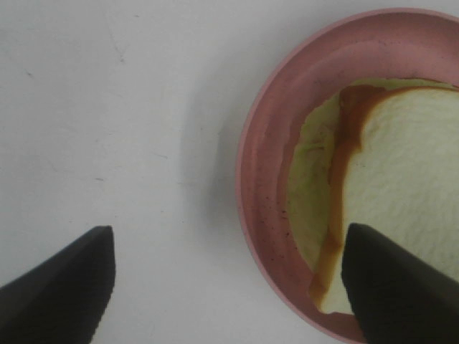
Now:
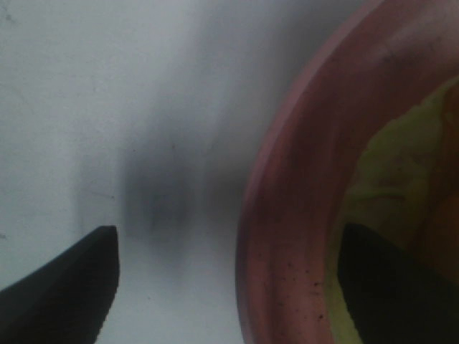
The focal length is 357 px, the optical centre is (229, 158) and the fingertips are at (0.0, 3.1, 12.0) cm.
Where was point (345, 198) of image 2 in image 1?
[295, 151]
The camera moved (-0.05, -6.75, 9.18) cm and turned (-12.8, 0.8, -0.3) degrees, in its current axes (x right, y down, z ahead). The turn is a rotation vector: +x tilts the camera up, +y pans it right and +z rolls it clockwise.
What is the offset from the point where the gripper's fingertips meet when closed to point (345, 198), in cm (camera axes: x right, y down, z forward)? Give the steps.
In image 1: (295, 151)
Lens distortion: small
Corrected for the turn = (295, 151) rotated by (12.8, -0.8, 0.3) degrees = (292, 70)
Parallax in y = 70 - 198 = -128 px
Pixels from centre = 70 - 158 = -88 px
Depth = (focal length · move down - pixels from centre · move ahead) / parallax = (357 · (-6.75) - (-88) · 9.18) / (-128) = (-2409.75 - (-807.84)) / (-128) = -1601.91 / (-128) = 12.5 cm
Right of the camera = (x - centre x) · depth / focal length = (345 - 229) · 12.5 / 357 = 4.1 cm
Down from the camera = (y - centre y) · depth / focal length = (198 - 158) · 12.5 / 357 = 1.4 cm
From the fingertips = (right, down, depth) - fingertips = (4.1, 1.4, 12.5) - (0.0, 3.1, 12.0) = (4.1, -1.7, 0.5) cm
Between the fingers? maybe
